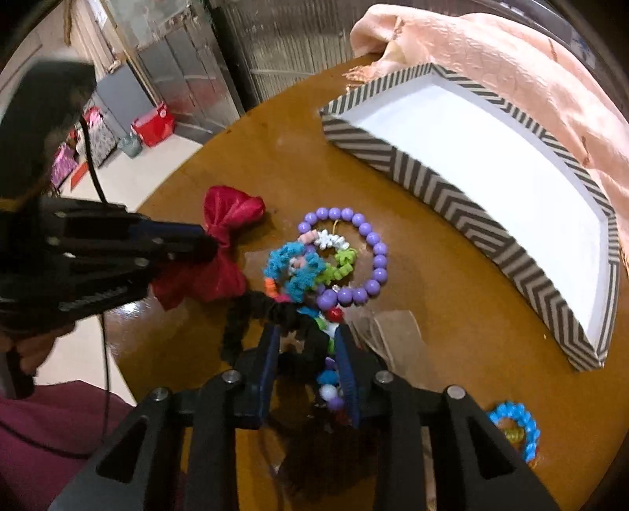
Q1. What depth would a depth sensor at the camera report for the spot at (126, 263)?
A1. 8.6 centimeters.

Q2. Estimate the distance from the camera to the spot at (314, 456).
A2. 11.5 centimeters.

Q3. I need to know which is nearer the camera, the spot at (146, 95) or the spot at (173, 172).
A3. The spot at (173, 172).

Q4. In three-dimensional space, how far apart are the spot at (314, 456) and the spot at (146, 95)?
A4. 305.5 centimeters.

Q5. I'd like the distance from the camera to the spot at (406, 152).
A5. 14.2 centimeters.

